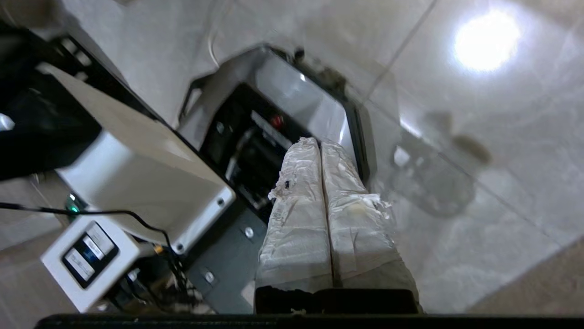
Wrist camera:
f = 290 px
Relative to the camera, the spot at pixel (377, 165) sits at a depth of 0.826 m.
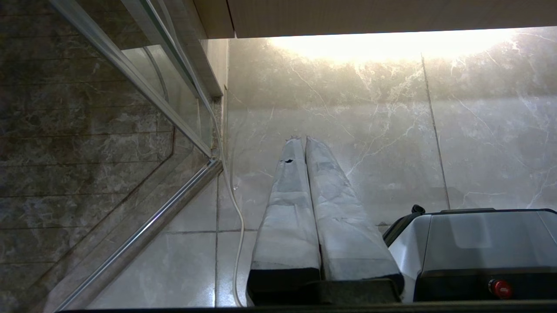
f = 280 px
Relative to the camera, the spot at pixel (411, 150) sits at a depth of 0.765 m.
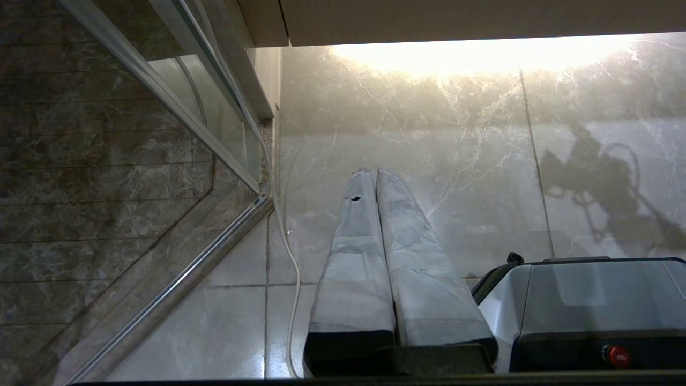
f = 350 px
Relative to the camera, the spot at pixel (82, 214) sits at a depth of 0.746 m.
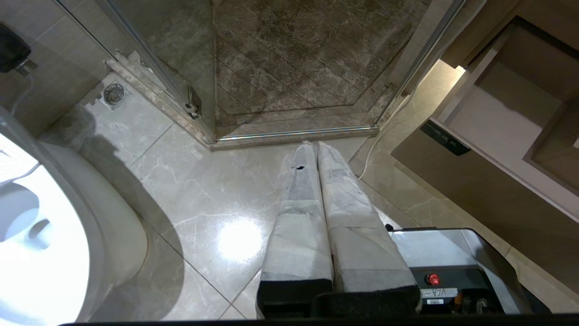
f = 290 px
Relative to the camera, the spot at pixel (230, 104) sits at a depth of 1.107 m.
